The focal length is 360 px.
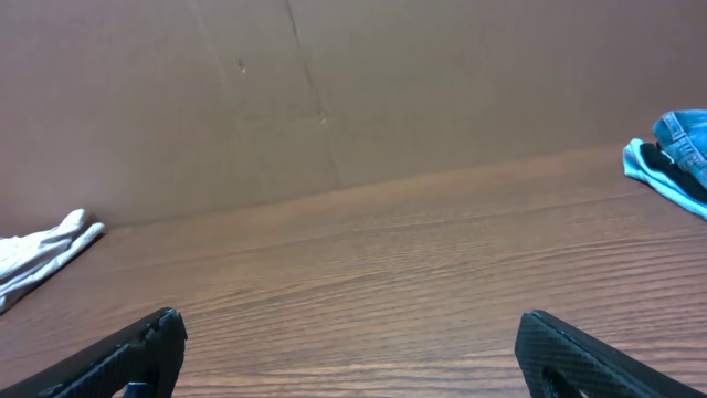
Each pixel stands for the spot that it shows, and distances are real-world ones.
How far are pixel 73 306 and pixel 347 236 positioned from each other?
398 millimetres

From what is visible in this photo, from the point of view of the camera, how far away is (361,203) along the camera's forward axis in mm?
578

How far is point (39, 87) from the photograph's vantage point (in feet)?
2.015

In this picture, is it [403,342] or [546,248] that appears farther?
[546,248]

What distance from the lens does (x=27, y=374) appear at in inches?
15.56

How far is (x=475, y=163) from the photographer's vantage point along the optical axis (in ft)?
1.966

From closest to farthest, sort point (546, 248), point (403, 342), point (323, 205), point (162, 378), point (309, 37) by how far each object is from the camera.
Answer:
point (162, 378) < point (403, 342) < point (546, 248) < point (309, 37) < point (323, 205)

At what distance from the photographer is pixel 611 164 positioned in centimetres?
50.3

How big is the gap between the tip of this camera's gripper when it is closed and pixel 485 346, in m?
0.243

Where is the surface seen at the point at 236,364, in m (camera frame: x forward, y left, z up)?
(0.338, 0.107, -0.158)

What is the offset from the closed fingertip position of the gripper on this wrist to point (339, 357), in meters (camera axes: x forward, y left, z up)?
(0.222, 0.009, -0.107)

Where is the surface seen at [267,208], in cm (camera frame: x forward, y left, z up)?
(64.8, 14.9, -1.9)

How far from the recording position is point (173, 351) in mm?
90

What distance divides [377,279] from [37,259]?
1.921ft

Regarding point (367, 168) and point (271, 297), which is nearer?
point (271, 297)

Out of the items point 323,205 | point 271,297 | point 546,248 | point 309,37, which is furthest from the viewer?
point 323,205

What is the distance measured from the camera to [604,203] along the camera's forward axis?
423 millimetres

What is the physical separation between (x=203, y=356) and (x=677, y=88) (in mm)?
717

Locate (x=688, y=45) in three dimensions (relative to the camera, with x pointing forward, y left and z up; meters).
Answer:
(0.491, -0.467, 0.209)

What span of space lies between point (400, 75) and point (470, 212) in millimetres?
233

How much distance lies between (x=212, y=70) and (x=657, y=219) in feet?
2.049

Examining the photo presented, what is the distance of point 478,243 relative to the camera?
1.357 ft

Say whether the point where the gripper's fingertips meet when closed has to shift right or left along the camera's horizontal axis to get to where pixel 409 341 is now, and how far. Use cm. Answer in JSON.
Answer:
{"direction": "right", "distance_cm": 5.2}

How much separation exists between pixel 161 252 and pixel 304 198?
252 mm

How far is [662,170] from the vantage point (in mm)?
419

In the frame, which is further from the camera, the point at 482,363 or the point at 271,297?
the point at 271,297

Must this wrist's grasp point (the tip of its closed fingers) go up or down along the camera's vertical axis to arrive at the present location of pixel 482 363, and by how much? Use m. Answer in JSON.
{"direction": "down", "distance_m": 0.095}
